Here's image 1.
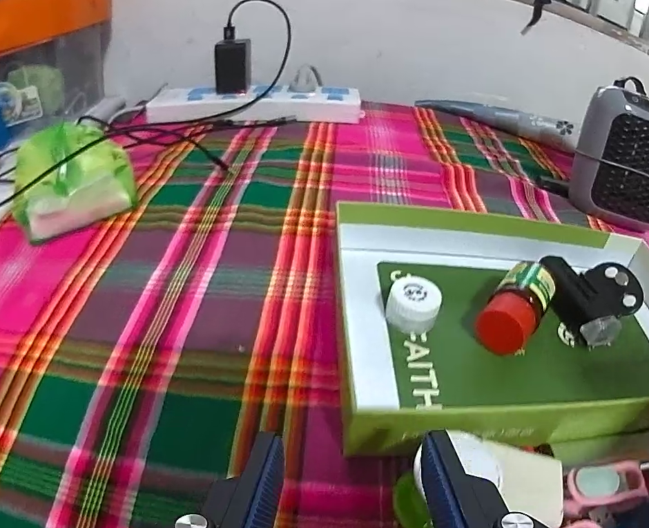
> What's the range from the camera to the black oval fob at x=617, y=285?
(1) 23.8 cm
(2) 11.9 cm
1
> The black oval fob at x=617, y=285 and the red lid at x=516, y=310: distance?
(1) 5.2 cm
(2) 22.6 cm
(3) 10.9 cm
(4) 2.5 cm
3
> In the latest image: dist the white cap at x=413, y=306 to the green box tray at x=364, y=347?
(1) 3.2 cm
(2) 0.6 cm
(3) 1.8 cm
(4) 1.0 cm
1
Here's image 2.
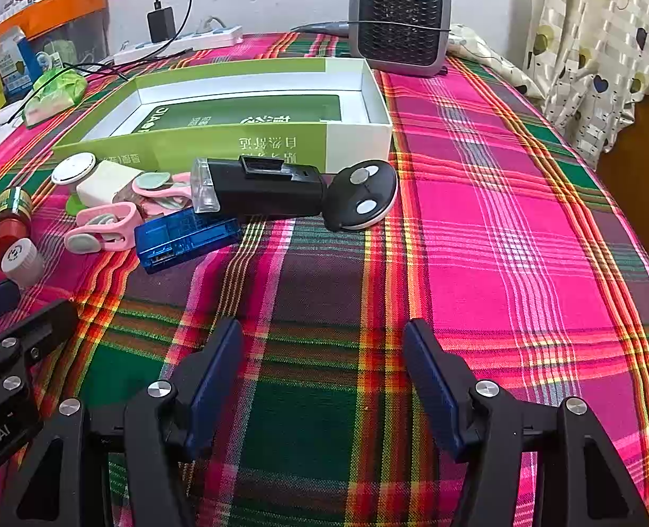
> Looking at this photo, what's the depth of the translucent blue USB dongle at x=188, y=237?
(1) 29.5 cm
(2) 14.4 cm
2
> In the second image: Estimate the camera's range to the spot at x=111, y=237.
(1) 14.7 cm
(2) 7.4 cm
1
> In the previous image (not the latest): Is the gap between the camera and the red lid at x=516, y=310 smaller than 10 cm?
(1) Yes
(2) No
2
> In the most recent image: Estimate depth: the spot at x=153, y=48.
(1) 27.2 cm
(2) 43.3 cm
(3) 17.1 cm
2
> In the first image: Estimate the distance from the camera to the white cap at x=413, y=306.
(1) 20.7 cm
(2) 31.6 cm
1
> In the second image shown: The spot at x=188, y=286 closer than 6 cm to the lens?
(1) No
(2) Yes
1
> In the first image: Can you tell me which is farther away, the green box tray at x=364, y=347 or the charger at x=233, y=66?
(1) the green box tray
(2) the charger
2
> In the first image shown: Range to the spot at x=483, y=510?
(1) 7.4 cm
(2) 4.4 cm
1
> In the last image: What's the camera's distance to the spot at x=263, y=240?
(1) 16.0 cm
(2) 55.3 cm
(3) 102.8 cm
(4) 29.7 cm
1
